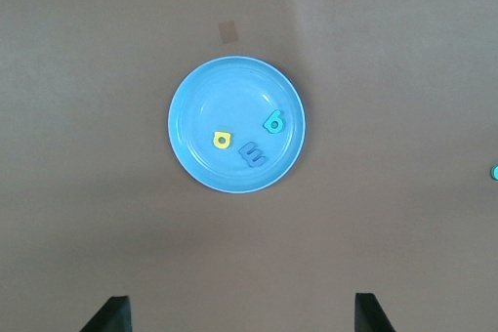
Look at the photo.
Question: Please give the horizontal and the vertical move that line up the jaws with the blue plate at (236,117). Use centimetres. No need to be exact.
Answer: left 4, then up 9

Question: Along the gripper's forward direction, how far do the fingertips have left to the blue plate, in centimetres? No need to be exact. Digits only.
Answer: 41

